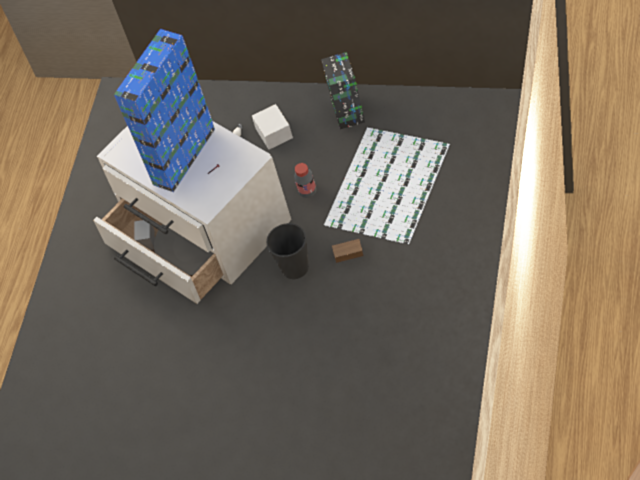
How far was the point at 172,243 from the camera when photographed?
3.508 metres

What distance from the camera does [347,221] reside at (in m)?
3.488

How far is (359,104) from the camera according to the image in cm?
358.9

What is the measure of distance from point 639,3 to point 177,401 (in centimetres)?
219.1

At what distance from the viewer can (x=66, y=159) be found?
4.691 meters

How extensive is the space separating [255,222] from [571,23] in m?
1.696

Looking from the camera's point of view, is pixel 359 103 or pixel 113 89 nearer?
pixel 359 103

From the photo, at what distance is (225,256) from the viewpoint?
3.365 m

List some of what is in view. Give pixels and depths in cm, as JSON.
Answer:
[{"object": "block", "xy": [347, 250], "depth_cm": 341.5}]

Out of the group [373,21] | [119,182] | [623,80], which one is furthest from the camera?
[623,80]

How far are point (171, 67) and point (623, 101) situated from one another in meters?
1.799

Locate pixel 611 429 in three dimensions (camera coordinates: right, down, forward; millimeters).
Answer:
(753, 490, 3870)

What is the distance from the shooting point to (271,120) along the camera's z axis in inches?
142.95

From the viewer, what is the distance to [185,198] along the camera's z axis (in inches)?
129.72

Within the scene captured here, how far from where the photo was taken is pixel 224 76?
413.1 centimetres

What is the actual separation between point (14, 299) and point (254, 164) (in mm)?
1378

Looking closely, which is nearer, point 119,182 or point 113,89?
point 119,182

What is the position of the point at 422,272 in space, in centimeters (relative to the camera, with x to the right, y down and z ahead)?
(23.1, 7.3, 337.5)
